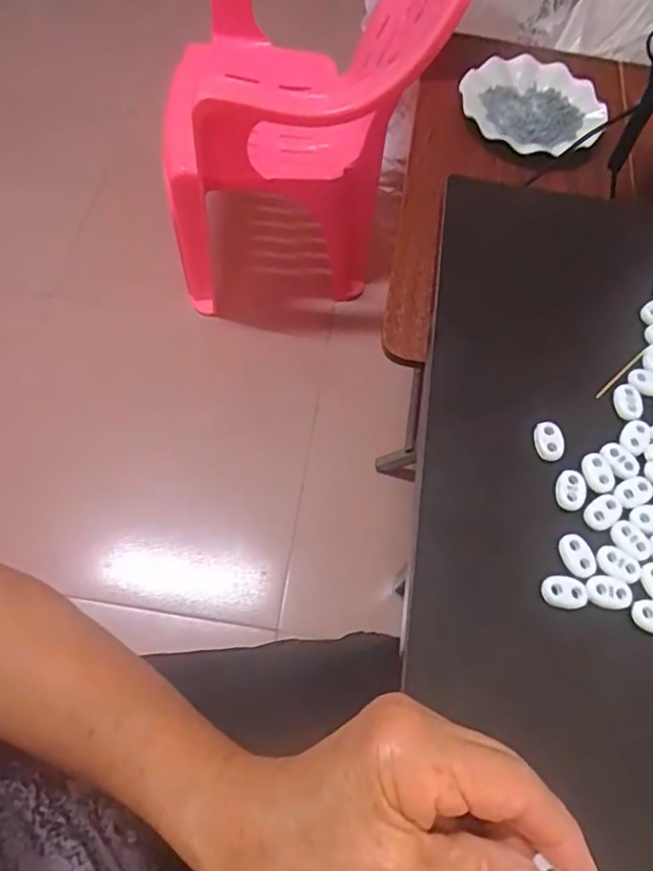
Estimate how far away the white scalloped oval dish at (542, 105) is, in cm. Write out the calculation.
Edge pixels: (462, 106), (606, 106)
Actual size: about 19.1 cm
Size in pixels = 606 - 462 = 144 px
Focal length: about 590 px
Distance = focal length * actual size / size in pixels = 590 * 19.1 / 144 = 78.3 cm
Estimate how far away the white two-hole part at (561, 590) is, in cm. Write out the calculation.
Edge pixels: (540, 592), (587, 592)
Actual size: about 2.4 cm
Size in pixels = 587 - 540 = 47 px
Distance = focal length * actual size / size in pixels = 590 * 2.4 / 47 = 30.1 cm
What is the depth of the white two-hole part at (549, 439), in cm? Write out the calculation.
Edge pixels: (548, 421), (548, 462)
Actual size: about 2.3 cm
Size in pixels = 462 - 421 = 41 px
Distance = focal length * actual size / size in pixels = 590 * 2.3 / 41 = 33.1 cm
